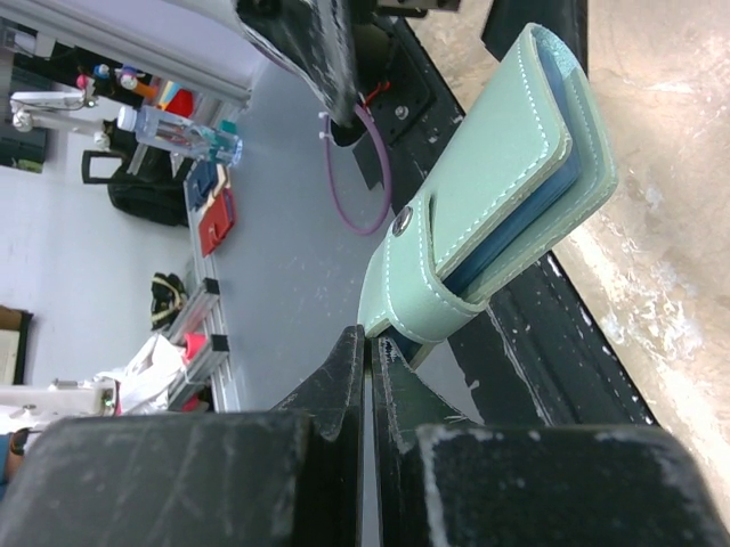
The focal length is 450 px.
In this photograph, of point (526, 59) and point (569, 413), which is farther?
point (569, 413)

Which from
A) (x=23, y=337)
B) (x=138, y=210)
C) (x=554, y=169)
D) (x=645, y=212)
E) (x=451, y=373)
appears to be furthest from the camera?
(x=138, y=210)

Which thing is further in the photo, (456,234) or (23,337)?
(23,337)

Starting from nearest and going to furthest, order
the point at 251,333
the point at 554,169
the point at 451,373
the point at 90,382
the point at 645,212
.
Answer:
the point at 554,169 → the point at 645,212 → the point at 451,373 → the point at 251,333 → the point at 90,382

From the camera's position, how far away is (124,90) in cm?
131.6

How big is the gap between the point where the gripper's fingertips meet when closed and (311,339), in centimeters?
39.6

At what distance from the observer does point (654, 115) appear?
0.934ft

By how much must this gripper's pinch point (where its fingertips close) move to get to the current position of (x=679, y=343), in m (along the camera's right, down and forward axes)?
(0.182, 0.019, 0.112)

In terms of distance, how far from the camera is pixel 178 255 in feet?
9.09

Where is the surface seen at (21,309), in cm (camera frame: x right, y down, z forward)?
(-173.1, 14.2, 217.3)

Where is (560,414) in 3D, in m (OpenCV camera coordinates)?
(0.128, 0.092, 0.307)

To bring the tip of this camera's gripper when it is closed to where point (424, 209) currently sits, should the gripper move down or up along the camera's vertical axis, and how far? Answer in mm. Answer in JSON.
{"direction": "up", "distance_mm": 37}

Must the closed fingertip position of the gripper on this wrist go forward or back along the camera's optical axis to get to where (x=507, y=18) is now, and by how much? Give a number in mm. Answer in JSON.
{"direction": "forward", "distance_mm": 39}

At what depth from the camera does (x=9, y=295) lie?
2168mm

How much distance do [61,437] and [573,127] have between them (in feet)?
0.32

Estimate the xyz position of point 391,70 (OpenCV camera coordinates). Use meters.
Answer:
(0.019, -0.222, 0.470)

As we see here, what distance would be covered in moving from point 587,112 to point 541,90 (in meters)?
0.01

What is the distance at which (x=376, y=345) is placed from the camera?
0.394 feet

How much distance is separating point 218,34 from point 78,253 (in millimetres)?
2239

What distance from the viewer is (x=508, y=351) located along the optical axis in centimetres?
33.9

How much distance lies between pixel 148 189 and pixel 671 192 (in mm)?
2775

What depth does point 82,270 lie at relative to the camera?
241.0 cm

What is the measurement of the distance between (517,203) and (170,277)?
2.75m

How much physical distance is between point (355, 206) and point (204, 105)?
0.71 m

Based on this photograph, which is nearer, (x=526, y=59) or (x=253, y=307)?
(x=526, y=59)

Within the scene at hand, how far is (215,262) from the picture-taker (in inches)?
30.84

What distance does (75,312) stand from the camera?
7.541ft
